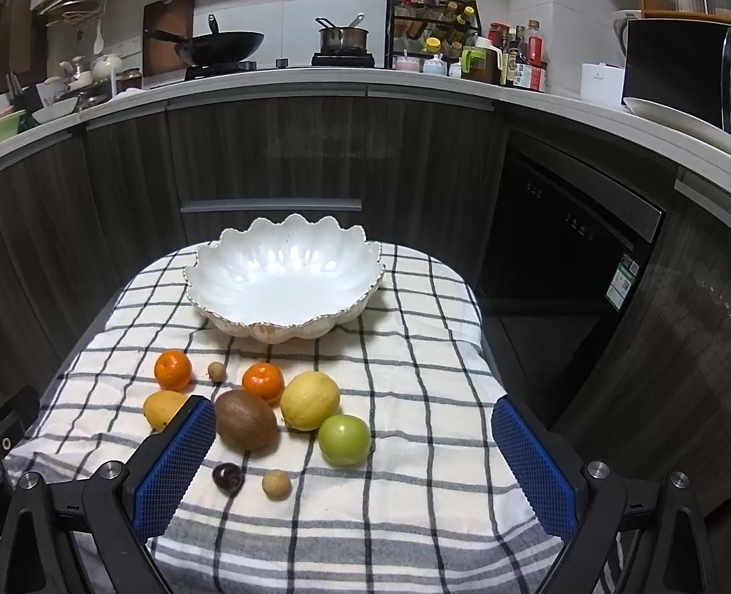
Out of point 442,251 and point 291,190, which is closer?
point 291,190

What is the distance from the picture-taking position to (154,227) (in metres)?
1.00

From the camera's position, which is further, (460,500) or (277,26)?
(277,26)

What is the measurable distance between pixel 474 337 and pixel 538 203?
1.450 feet

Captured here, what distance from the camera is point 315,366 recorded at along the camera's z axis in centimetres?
39.9

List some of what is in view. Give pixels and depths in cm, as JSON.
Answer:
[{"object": "kiwi", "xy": [246, 419], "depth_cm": 27.8}, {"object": "white scalloped bowl", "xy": [287, 330], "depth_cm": 37.0}, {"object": "dishwasher", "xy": [569, 272], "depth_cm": 58.9}, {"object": "green apple", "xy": [343, 439], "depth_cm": 27.6}, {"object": "cloth-covered table", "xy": [403, 471], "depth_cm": 29.1}]

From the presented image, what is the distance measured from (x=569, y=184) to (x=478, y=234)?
482 mm

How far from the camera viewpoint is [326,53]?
91.0cm

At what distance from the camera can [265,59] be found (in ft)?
3.77

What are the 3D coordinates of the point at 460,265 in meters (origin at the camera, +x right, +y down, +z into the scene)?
(0.318, -0.104, 1.111)

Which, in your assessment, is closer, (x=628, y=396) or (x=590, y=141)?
(x=628, y=396)

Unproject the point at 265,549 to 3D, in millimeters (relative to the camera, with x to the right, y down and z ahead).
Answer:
(-80, 209, 216)

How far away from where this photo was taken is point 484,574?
7.92 inches

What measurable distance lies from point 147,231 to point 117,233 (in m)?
0.15

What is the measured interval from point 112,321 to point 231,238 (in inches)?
9.62

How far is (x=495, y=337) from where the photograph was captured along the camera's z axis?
94.0cm

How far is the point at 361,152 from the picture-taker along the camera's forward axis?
2.930 feet

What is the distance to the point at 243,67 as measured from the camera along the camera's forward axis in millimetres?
914
